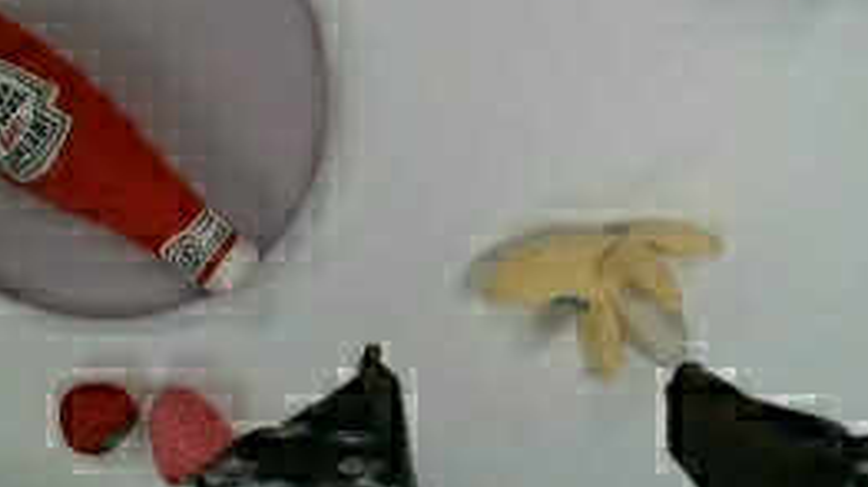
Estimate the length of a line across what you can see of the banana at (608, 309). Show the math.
Physical span ≈ 7.7 cm
Edges: (598, 233), (616, 367)
Span in the image = √((616 − 598)² + (367 − 233)²) = 135 px
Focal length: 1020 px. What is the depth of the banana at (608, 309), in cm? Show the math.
Distance from the camera = focal length × physical span / span in the image = 1020 × 7.7 / 135 = 58.2 cm
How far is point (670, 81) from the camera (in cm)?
59.1
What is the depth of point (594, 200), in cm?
58.5
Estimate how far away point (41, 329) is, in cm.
58.2
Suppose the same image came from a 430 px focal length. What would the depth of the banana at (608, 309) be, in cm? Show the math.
Distance from the camera = focal length × physical span / span in the image = 430 × 7.7 / 135 = 24.5 cm
